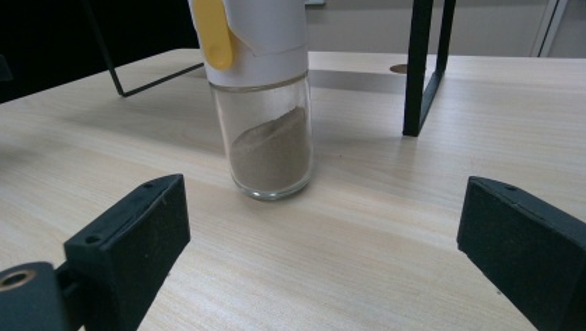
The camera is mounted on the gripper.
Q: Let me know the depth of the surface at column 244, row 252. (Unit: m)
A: 0.204
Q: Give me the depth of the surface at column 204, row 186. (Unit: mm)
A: 270
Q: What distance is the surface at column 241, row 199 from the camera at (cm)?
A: 25.1
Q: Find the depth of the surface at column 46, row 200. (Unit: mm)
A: 271
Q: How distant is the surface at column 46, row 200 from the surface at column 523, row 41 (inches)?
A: 61.0
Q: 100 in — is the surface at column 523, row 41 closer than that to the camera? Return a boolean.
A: True
